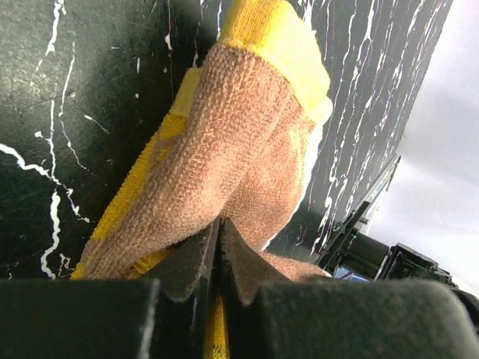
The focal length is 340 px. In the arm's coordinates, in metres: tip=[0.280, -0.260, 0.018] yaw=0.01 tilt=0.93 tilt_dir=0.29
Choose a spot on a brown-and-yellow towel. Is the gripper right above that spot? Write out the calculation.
Brown-and-yellow towel: at (223, 164)
Where the gripper would land: (204, 215)
Offset right in the picture ≈ -0.017 m, after correcting for the viewing angle (in raw pixels, the point is right of the landing spot)
Offset up in the picture ≈ 0.048 m
Picture right, in the arm's axes = (cos(yaw), sin(yaw)) = (cos(0.01), sin(0.01)) = (1.000, 0.010)
Picture up, in the arm's axes = (-sin(yaw), cos(yaw)) = (-0.010, 1.000)
Move = offset right × picture right + offset up × picture up = -0.017 × (1.000, 0.010) + 0.048 × (-0.010, 1.000) = (-0.017, 0.048) m
New position = tip + move = (0.280, -0.260) + (-0.017, 0.048) = (0.263, -0.212) m
Distance to move = √((-0.017)² + 0.048²) = 0.051 m
Lined up (within 0.02 m)? 0.051 ≥ 0.02, so no
